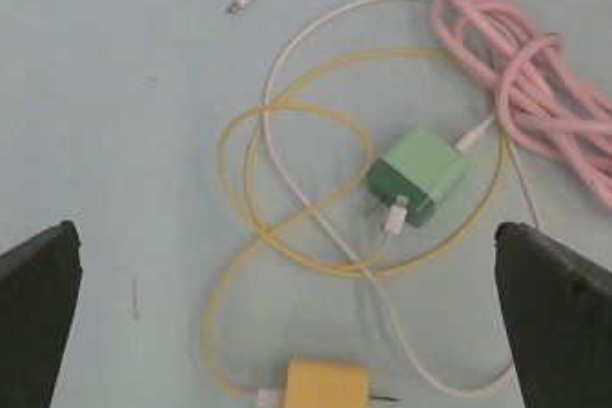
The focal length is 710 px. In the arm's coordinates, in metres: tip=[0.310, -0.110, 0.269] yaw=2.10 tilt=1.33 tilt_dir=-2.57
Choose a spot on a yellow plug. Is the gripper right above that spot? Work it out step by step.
Yellow plug: at (325, 405)
Spot straight below the gripper: (360, 384)
Offset right in the image ≈ -0.018 m
Offset up in the image ≈ -0.009 m
Image right, in the arm's axes = (cos(yaw), sin(yaw)) = (cos(2.10), sin(2.10)) = (-0.505, 0.863)
Image up, in the arm's axes = (-sin(yaw), cos(yaw)) = (-0.863, -0.505)
Move = offset right × image right + offset up × image up = -0.018 × (-0.505, 0.863) + (-0.009) × (-0.863, -0.505) = (0.017, -0.011) m
Target = tip + move = (0.310, -0.110) + (0.017, -0.011) = (0.327, -0.121) m
Distance to move = √(0.017² + (-0.011)²) = 0.02025 m
Lined up (within 0.02 m)? 0.02025 ≥ 0.02, so no
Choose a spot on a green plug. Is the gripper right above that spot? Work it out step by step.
Green plug: at (419, 177)
Spot straight below the gripper: (360, 384)
Offset right in the image ≈ 0.037 m
Offset up in the image ≈ 0.108 m
Image right, in the arm's axes = (cos(yaw), sin(yaw)) = (cos(2.10), sin(2.10)) = (-0.505, 0.863)
Image up, in the arm's axes = (-sin(yaw), cos(yaw)) = (-0.863, -0.505)
Move = offset right × image right + offset up × image up = 0.037 × (-0.505, 0.863) + 0.108 × (-0.863, -0.505) = (-0.112, -0.023) m
Target = tip + move = (0.310, -0.110) + (-0.112, -0.023) = (0.198, -0.133) m
Distance to move = √((-0.112)² + (-0.023)²) = 0.114 m
Lined up (within 0.02 m)? 0.114 ≥ 0.02, so no
